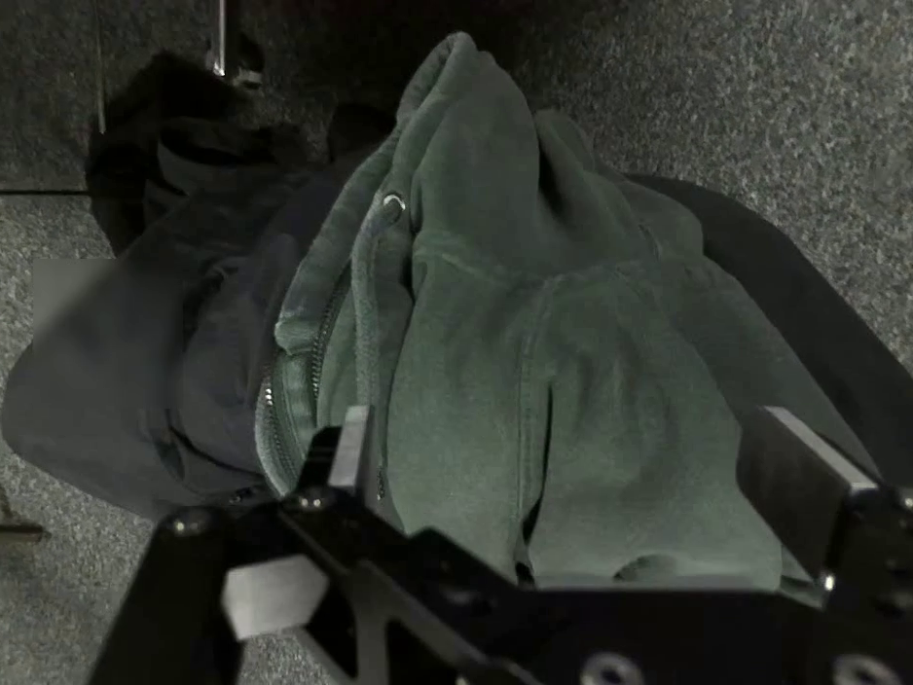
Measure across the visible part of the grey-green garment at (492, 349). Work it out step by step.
Actual size ≈ 23.8 cm
Opposite edges: (323, 228), (781, 557)
Apparent size = √((781 - 323)² + (557 - 228)²) = 564 px
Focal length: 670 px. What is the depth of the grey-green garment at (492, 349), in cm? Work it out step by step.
Distance from the camera = focal length × actual size / apparent size = 670 × 23.8 / 564 = 28.3 cm
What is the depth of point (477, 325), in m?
0.268
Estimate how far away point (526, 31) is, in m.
0.926
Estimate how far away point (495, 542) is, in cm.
27.6
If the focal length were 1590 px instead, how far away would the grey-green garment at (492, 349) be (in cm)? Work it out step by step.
Distance from the camera = focal length × actual size / apparent size = 1590 × 23.8 / 564 = 67.1 cm
